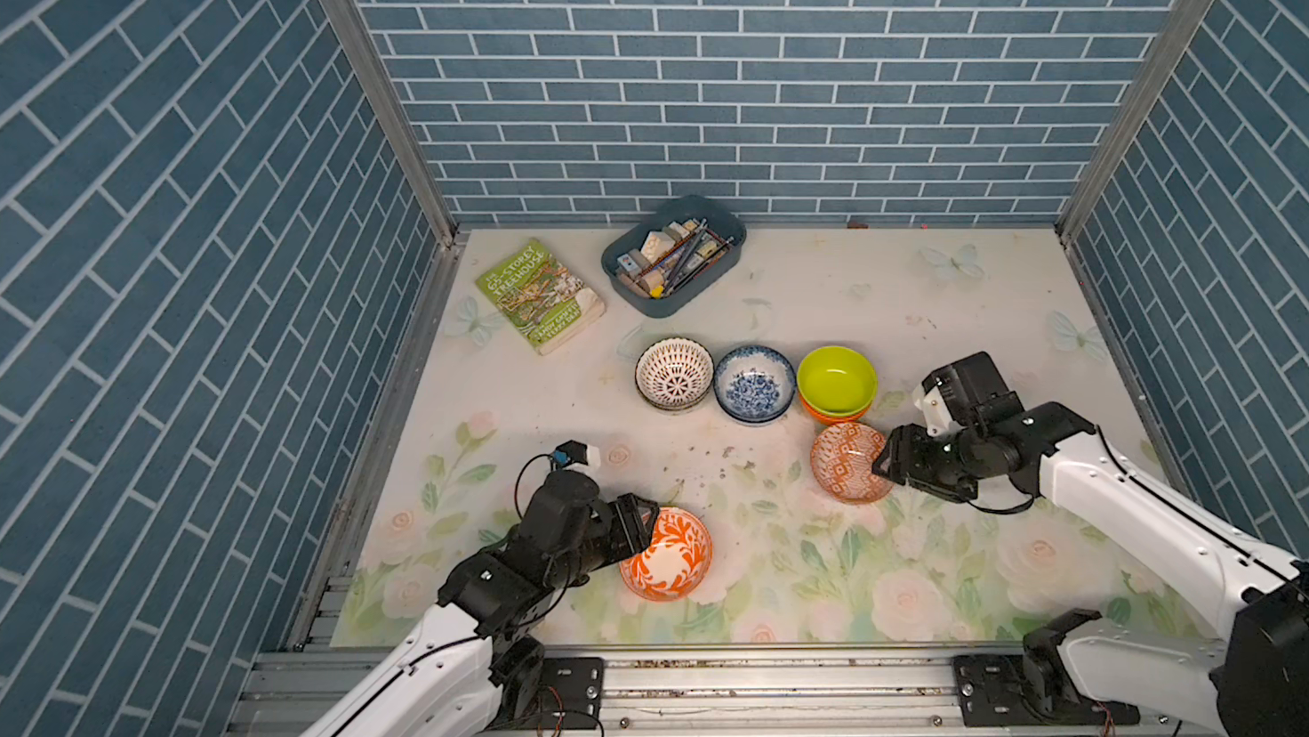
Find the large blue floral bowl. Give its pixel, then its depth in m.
(753, 384), 0.988 m
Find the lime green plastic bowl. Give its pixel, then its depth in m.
(836, 382), 0.985 m
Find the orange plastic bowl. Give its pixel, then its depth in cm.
(820, 415), 91.7 cm
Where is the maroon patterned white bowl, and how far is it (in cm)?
(672, 373), 99.5 cm
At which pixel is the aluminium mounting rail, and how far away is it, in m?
(652, 696), 0.763 m
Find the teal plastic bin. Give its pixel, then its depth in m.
(687, 252), 1.160 m
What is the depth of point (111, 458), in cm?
58.9
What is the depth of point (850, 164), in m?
1.159
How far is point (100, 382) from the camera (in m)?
0.580
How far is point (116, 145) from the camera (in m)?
0.597
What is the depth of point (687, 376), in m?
0.991
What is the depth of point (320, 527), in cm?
90.0
